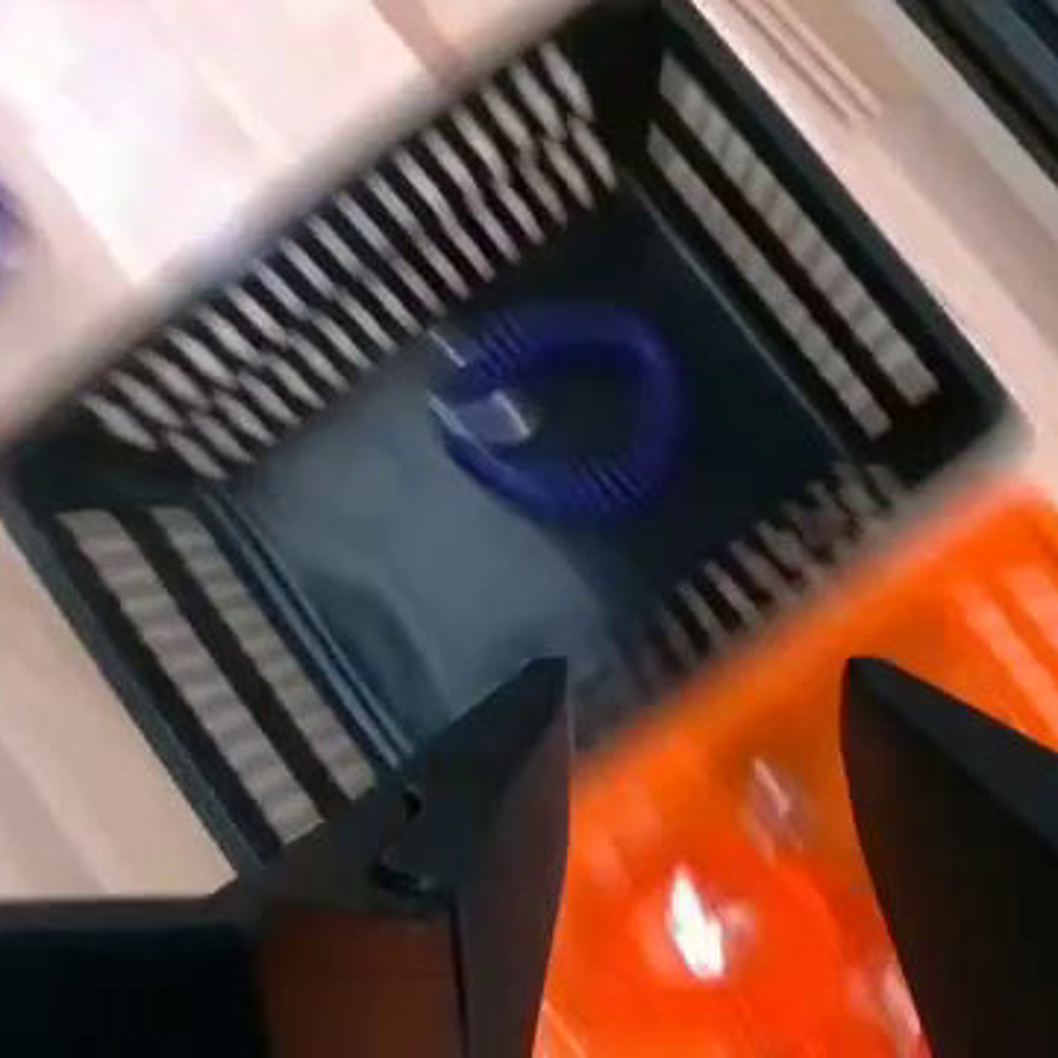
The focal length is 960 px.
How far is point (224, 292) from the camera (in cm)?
17.4
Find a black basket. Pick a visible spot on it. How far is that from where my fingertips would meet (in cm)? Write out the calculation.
Where the fingertips would meet: pixel (723, 696), depth ~ 10.9 cm
Black basket: pixel (304, 586), depth ~ 21.8 cm
Ahead = object depth - fingertip depth = 21.8 - 10.9 = 10.9 cm
Right of the fingertips ~ -8.5 cm
Down from the fingertips ~ -0.7 cm
Total distance = sqrt(ahead**2 + right**2 + down**2) = sqrt(10.9**2 + (-8.5)**2 + (-0.7)**2) = 13.8 cm
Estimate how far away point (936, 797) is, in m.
0.081
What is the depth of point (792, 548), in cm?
21.1
